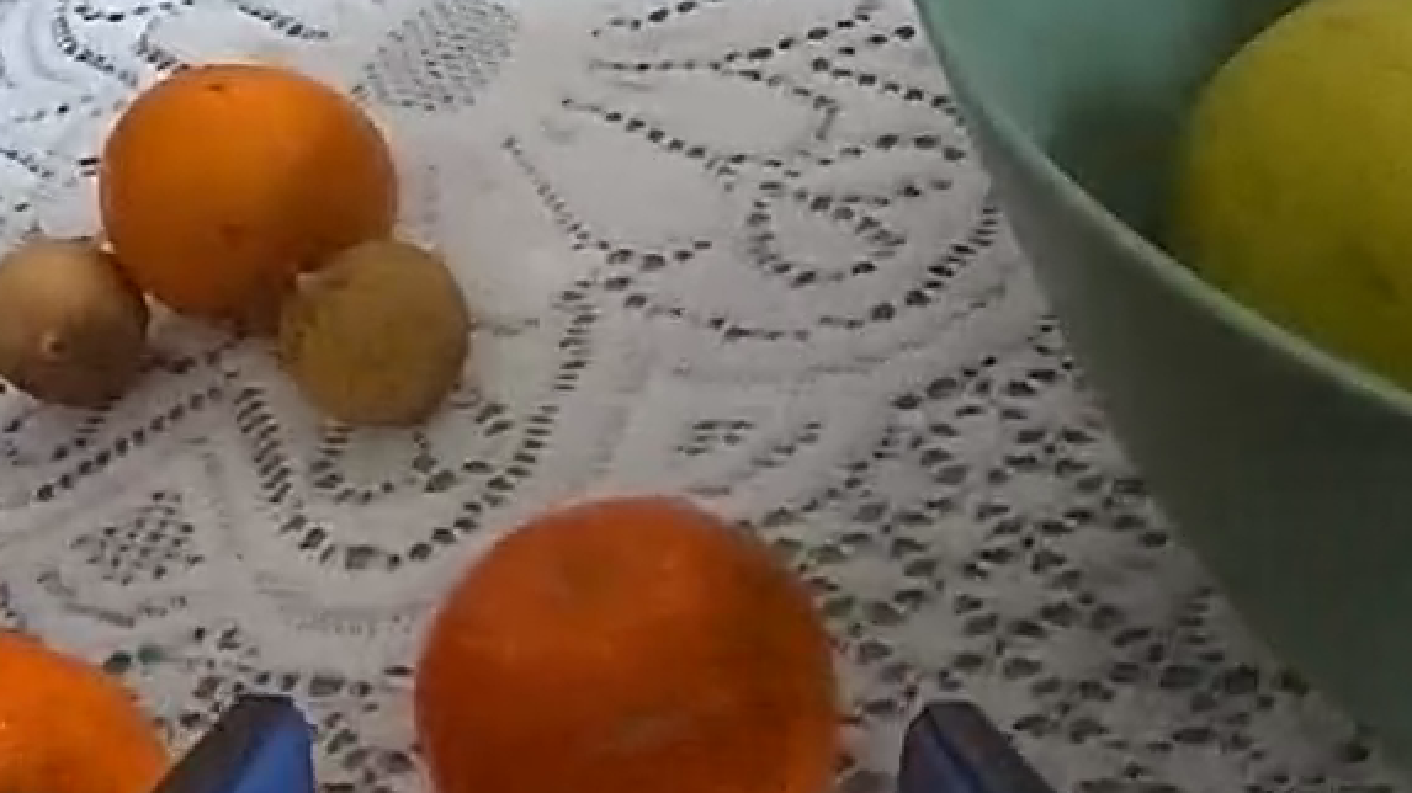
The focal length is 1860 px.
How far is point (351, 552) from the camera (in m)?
0.244
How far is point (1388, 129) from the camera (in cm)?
17.0
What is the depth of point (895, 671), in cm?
20.9
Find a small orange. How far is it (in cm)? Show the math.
Position in the image: (627, 693)
Opposite edges: (435, 780), (824, 631)
Apparent span = √((824 - 435)² + (780 - 631)²) = 417 px
Physical span ≈ 4.2 cm
Distance = focal length · physical span / apparent span = 1860 · 4.2 / 417 = 18.7 cm
